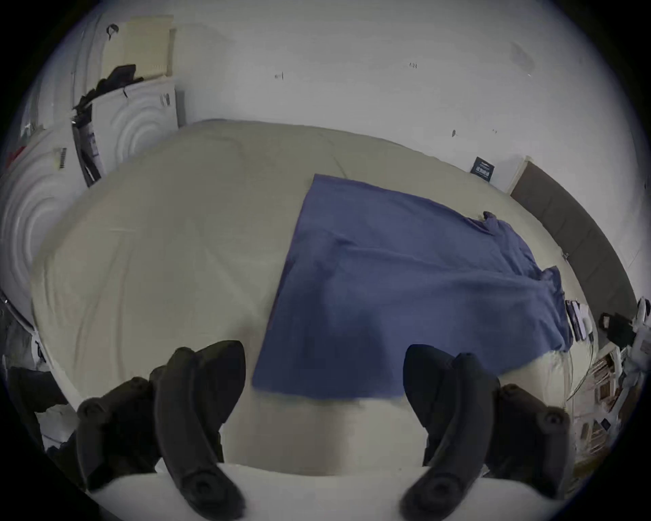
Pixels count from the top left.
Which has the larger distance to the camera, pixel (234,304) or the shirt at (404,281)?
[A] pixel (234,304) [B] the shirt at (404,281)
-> [B]
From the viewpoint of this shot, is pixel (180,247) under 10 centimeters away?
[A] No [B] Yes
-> [A]
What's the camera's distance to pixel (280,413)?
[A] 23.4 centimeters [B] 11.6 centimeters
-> [B]
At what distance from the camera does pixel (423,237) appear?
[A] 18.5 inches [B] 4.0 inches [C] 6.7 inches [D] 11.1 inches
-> [D]
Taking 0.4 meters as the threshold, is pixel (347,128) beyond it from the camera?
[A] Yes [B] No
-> [A]
